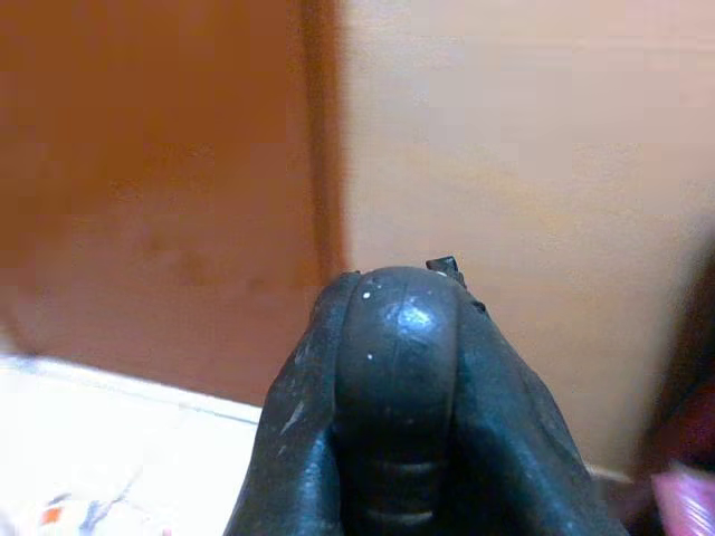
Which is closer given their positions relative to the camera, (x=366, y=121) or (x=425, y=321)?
(x=425, y=321)

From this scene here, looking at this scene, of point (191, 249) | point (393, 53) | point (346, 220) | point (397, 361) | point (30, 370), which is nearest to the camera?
point (397, 361)

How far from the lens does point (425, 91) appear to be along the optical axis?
1.589ft

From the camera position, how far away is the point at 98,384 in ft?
3.33

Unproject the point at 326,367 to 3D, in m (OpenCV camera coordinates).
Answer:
(-0.004, 0.015, 0.063)

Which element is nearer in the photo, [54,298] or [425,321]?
[425,321]

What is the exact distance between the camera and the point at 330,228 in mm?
632

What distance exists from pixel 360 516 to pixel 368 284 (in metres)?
0.03

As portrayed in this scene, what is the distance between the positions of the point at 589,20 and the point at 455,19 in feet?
0.39

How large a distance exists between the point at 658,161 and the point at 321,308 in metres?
0.52

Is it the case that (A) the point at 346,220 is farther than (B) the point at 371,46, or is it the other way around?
(A) the point at 346,220

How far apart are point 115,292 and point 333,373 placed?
88.4cm

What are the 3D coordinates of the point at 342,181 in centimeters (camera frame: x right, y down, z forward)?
(-1.9, -9.9, 58.1)

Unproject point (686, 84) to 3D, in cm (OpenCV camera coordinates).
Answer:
(30.9, -16.4, 42.6)

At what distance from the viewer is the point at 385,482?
60mm

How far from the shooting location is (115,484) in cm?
84.2

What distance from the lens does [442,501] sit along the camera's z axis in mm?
63

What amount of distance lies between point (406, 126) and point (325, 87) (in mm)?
101

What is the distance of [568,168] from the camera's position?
0.50 metres

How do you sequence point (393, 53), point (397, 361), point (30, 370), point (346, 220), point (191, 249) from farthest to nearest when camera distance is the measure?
1. point (30, 370)
2. point (191, 249)
3. point (346, 220)
4. point (393, 53)
5. point (397, 361)

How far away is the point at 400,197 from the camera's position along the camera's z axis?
0.57 m

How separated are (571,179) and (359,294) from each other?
50.7 centimetres

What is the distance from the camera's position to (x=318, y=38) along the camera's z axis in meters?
0.48
